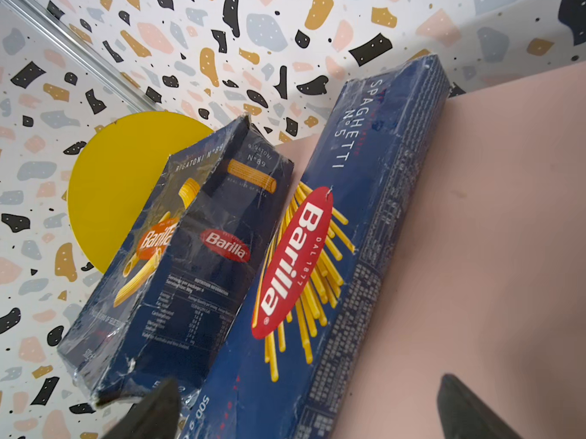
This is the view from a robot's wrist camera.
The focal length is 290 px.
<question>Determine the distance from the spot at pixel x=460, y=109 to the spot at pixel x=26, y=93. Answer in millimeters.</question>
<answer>749 mm</answer>
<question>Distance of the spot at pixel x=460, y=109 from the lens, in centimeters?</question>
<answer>17.4 cm</answer>
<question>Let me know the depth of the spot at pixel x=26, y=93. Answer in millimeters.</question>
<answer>583 mm</answer>
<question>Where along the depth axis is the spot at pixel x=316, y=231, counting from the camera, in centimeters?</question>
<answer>16.7 cm</answer>
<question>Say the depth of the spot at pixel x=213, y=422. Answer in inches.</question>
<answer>5.9 in</answer>
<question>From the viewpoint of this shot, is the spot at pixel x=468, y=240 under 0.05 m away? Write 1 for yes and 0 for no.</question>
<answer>0</answer>
